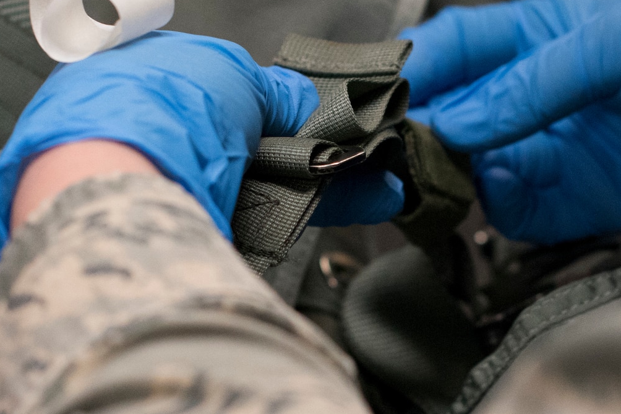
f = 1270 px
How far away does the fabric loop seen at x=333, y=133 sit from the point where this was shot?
The camera is 45.3 cm from the fabric loop seen at x=333, y=133.
